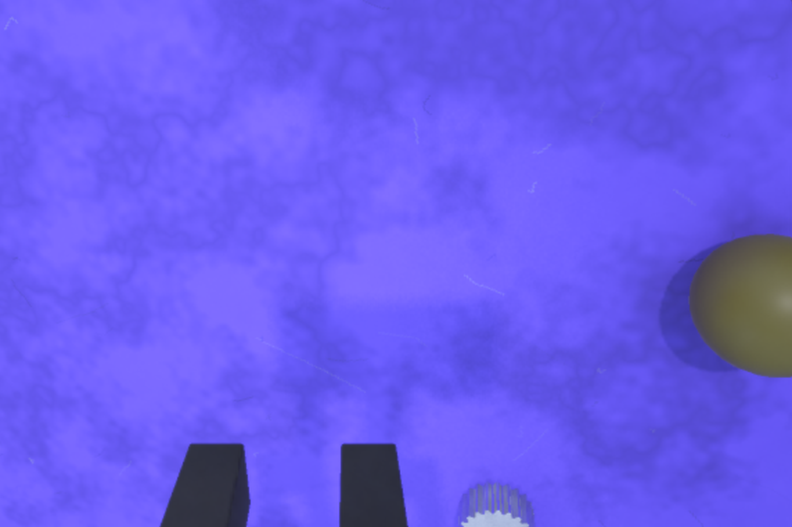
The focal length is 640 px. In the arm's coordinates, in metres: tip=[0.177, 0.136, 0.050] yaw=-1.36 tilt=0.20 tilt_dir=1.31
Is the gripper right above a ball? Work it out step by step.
Ball: pixel (748, 303)
Spot straight below the gripper: (391, 200)
Error right in the picture ≈ 0.098 m
Error up in the picture ≈ -0.009 m
Picture right, in the arm's axes = (cos(yaw), sin(yaw)) = (cos(-1.36), sin(-1.36)) = (0.209, -0.978)
Picture up, in the arm's axes = (-sin(yaw), cos(yaw)) = (0.978, 0.209)
Move = error right × picture right + error up × picture up = 0.098 × (0.209, -0.978) + (-0.009) × (0.978, 0.209) = (0.012, -0.098) m
Goal = tip + move = (0.177, 0.136) + (0.012, -0.098) = (0.189, 0.038) m
Distance to move = √(0.012² + (-0.098)²) = 0.099 m
Lined up (within 0.02 m)? 0.099 ≥ 0.02, so no
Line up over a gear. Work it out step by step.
Gear: pixel (495, 509)
Spot straight below the gripper: (391, 200)
Error right in the picture ≈ 0.042 m
Error up in the picture ≈ -0.115 m
Picture right, in the arm's axes = (cos(yaw), sin(yaw)) = (cos(-1.36), sin(-1.36)) = (0.209, -0.978)
Picture up, in the arm's axes = (-sin(yaw), cos(yaw)) = (0.978, 0.209)
Move = error right × picture right + error up × picture up = 0.042 × (0.209, -0.978) + (-0.115) × (0.978, 0.209) = (-0.104, -0.065) m
Goal = tip + move = (0.177, 0.136) + (-0.104, -0.065) = (0.073, 0.071) m
Distance to move = √((-0.104)² + (-0.065)²) = 0.123 m
Already lined up (within 0.02 m)? 0.123 ≥ 0.02, so no
